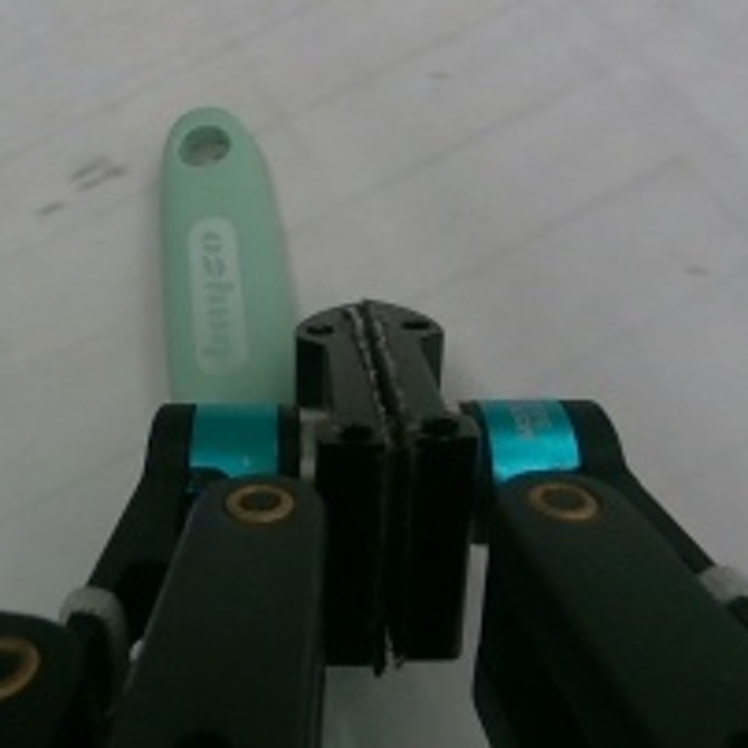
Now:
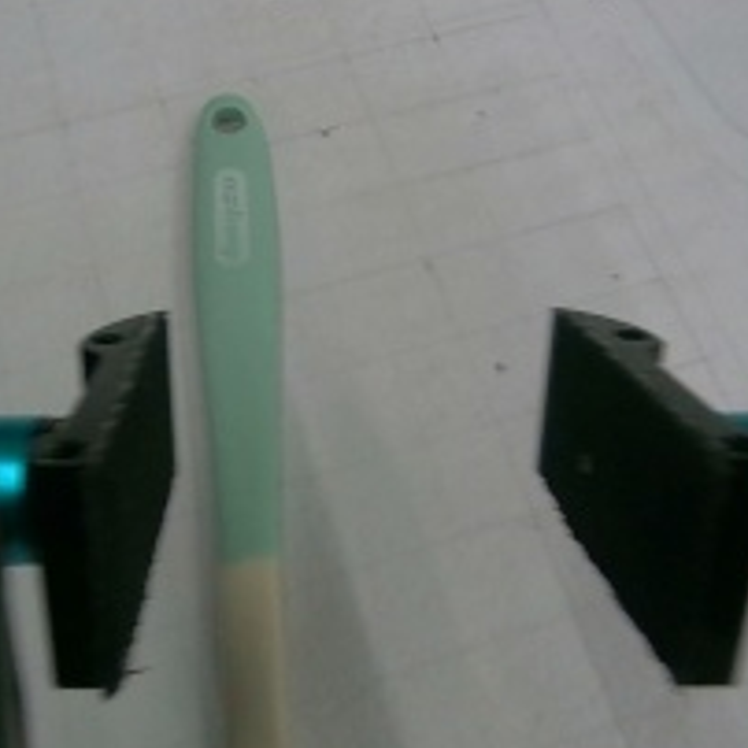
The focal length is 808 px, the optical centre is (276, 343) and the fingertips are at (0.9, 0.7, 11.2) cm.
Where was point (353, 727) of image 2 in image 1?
out of view
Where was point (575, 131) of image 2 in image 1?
[581, 67]
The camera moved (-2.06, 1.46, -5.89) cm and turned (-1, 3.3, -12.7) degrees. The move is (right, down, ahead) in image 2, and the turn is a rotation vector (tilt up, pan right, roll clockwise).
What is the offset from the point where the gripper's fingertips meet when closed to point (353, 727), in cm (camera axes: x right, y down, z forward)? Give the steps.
In image 1: out of view, so can't triangulate
Depth ≈ 13.9 cm
Right of the camera = (x - centre x) × depth / focal length = (353 - 276) × 13.9 / 808 = 1.3 cm
Down from the camera = (y - centre y) × depth / focal length = (727 - 343) × 13.9 / 808 = 6.6 cm
From the fingertips = (right, down, depth) - fingertips = (1.3, 6.6, 13.9) - (0.9, 0.7, 11.2) = (0.4, 5.9, 2.7) cm
Is that point where the fingertips would close? no
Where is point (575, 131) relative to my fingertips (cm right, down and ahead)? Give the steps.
In image 1: (581, 67)
Lens distortion: small
Without the rotation = (581, 67) rotated by (1, -3.3, 12.7) degrees = (584, 125)
Shift in x = 584 - 575 = 9 px, too small to triangulate
Depth ≈ 18.8 cm
Right of the camera = (x - centre x) × depth / focal length = (575 - 276) × 18.8 / 808 = 7.0 cm
Down from the camera = (y - centre y) × depth / focal length = (131 - 343) × 18.8 / 808 = -4.9 cm
From the fingertips = (right, down, depth) - fingertips = (7.0, -4.9, 18.8) - (0.9, 0.7, 11.2) = (6.1, -5.6, 7.6) cm
Is that point where the fingertips would close? no
